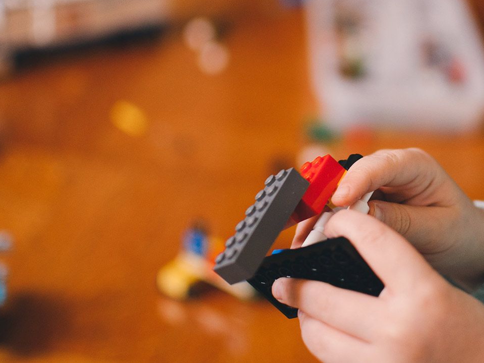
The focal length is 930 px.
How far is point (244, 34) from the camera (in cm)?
84.8
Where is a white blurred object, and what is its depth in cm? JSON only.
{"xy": [395, 51], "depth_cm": 84.1}
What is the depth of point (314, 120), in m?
0.76
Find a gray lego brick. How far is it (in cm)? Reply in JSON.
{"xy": [260, 226], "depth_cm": 35.9}
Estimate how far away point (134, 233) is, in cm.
64.2
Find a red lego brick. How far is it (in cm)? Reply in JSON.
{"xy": [318, 186], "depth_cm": 37.3}
